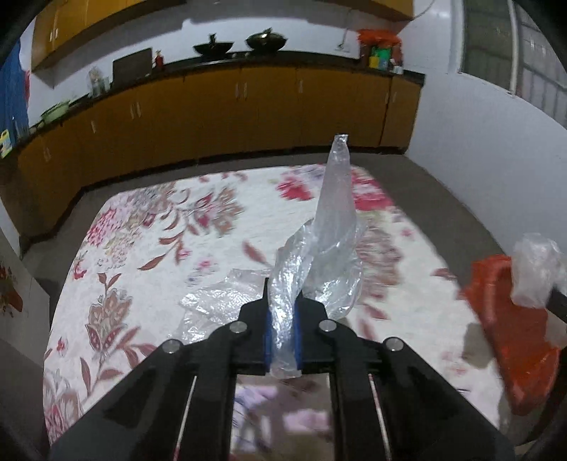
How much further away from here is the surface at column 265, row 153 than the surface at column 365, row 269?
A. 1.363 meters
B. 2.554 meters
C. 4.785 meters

A.

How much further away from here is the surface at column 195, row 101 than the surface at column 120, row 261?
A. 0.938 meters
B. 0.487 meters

A.

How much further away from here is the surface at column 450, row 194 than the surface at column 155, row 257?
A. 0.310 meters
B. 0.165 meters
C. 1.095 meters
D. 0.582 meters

C.

